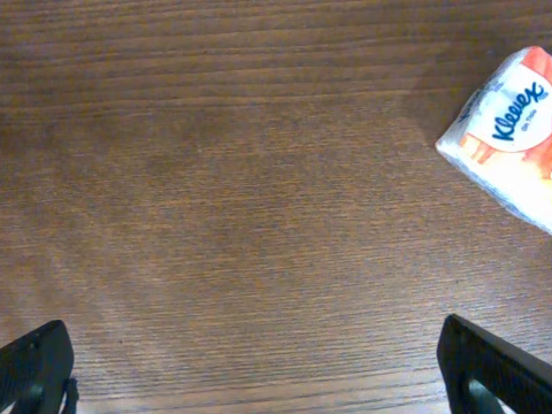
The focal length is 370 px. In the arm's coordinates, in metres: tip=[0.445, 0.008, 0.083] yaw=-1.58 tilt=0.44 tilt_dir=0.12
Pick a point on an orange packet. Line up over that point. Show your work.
Orange packet: at (534, 138)
Spot straight below the gripper: (266, 271)
Offset right in the image: about 0.108 m
Offset up in the image: about 0.061 m
Image right, in the arm's axes = (cos(yaw), sin(yaw)) = (cos(-1.58), sin(-1.58)) = (-0.009, -1.000)
Image up, in the arm's axes = (-sin(yaw), cos(yaw)) = (1.000, -0.009)
Move = offset right * image right + offset up * image up = 0.108 * (-0.009, -1.000) + 0.061 * (1.000, -0.009) = (0.060, -0.109) m
Target = tip + move = (0.445, 0.008) + (0.060, -0.109) = (0.505, -0.101) m
Distance to move = sqrt(0.060^2 + (-0.109)^2) = 0.124 m
Lined up to begin with (within 0.02 m)? 0.124 >= 0.02, so no
